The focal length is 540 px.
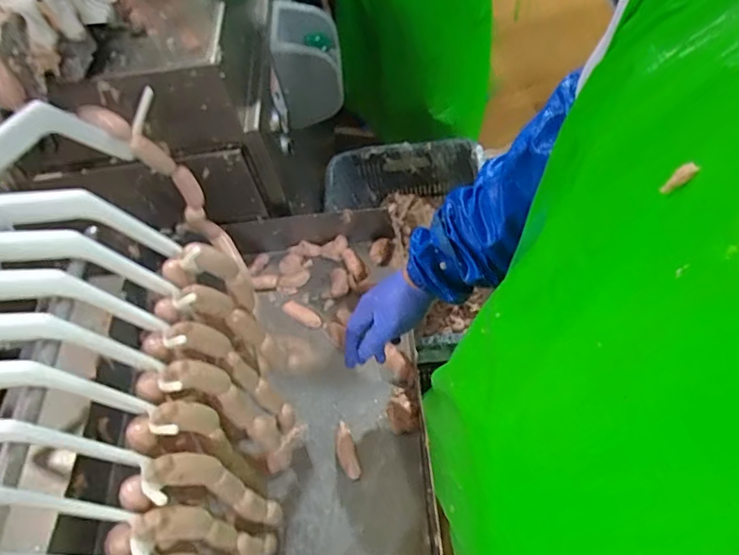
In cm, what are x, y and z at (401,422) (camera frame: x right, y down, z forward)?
(4.3, 19.0, 70.7)

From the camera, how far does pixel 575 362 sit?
0.23m

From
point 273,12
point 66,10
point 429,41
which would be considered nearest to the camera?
point 66,10

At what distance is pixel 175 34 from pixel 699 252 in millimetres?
642

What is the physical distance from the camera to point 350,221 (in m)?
0.87

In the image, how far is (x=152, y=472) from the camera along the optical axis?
0.42 m

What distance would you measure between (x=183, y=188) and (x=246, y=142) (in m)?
0.14

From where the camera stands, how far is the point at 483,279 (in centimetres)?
54.0

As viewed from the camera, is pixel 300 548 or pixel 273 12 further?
pixel 273 12

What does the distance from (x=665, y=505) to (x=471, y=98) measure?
1.27 metres

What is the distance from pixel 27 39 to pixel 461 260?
50.5 cm

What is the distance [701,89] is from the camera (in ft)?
0.63

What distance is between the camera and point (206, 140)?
748 mm

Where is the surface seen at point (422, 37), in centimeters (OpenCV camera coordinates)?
(12.0, -52.8, 119.1)

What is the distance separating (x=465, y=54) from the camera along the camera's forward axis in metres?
1.26

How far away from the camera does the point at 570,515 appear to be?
237 millimetres

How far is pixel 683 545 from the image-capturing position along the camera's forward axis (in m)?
0.18

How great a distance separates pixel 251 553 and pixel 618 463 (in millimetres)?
416

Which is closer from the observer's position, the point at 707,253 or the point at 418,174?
the point at 707,253

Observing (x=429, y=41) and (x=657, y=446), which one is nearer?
(x=657, y=446)

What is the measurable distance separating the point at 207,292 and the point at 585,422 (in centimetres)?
38.0

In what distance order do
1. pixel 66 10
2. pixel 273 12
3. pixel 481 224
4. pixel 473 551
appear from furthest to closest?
pixel 273 12 > pixel 66 10 > pixel 481 224 > pixel 473 551

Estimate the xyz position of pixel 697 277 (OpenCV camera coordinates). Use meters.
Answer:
(0.113, 0.000, 0.176)
